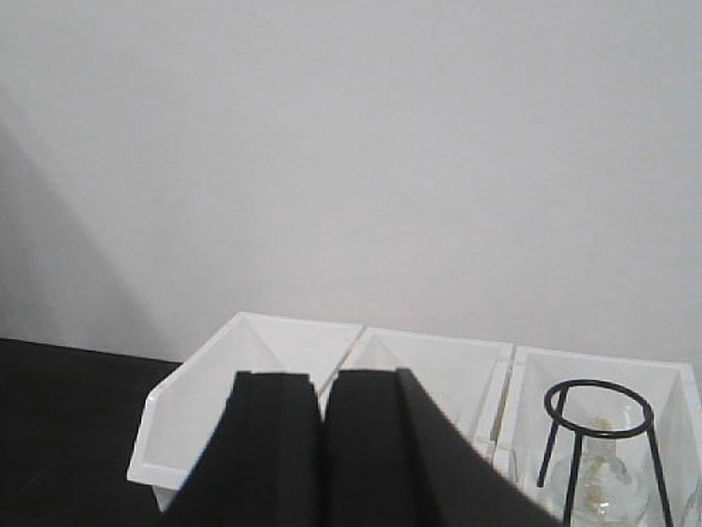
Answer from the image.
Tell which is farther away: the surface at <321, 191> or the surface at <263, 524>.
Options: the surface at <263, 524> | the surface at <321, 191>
the surface at <321, 191>
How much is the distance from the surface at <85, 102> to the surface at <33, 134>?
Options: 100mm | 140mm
100mm
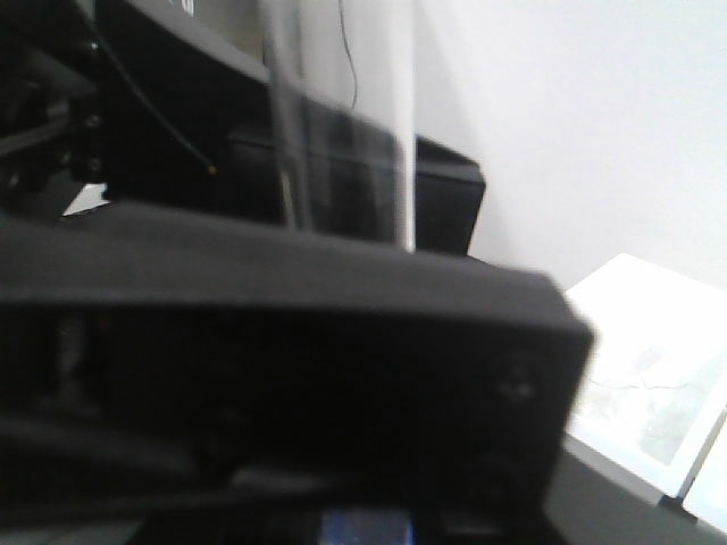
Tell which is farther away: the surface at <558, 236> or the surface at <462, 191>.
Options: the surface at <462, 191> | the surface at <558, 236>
the surface at <558, 236>
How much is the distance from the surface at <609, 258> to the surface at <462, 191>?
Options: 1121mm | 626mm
626mm
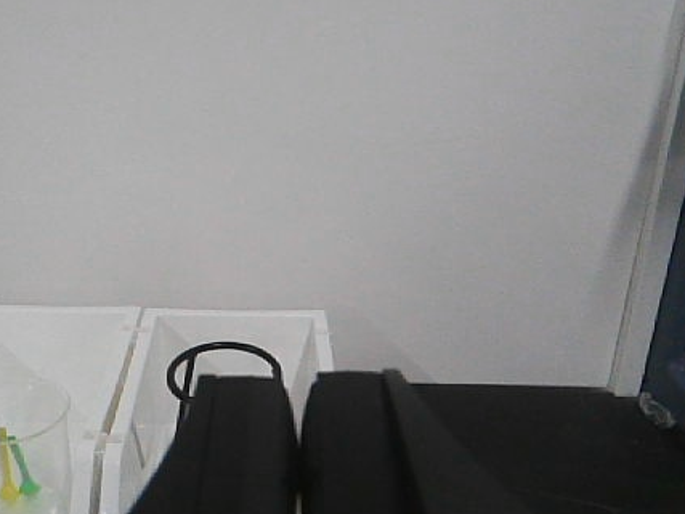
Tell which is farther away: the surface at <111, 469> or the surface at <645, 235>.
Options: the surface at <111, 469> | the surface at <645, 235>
the surface at <645, 235>
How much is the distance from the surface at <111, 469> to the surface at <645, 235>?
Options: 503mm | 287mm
503mm
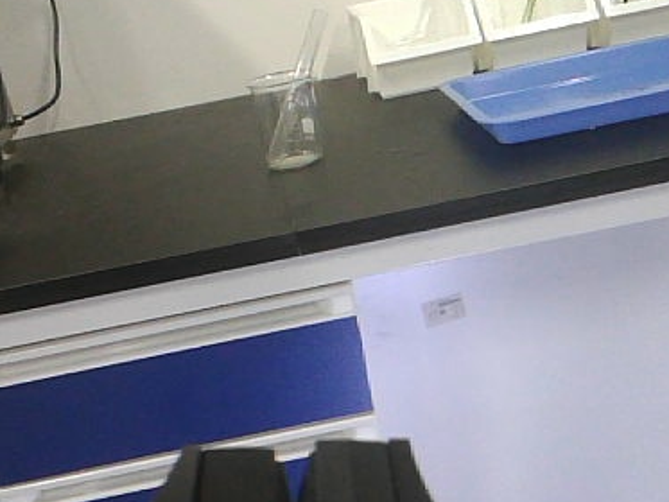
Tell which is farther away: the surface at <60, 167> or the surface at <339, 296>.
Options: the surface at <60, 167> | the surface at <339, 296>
the surface at <60, 167>
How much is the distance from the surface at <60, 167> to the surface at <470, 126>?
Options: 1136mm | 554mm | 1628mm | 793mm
554mm
